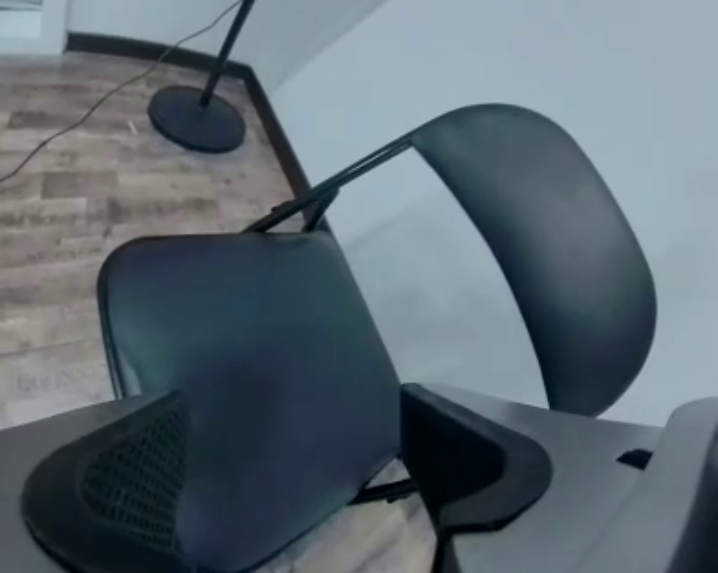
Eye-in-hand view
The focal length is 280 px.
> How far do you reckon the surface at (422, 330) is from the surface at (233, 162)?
912mm
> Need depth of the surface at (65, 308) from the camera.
406mm
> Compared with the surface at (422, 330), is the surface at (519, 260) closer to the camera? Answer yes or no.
yes
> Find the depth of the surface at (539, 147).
329mm
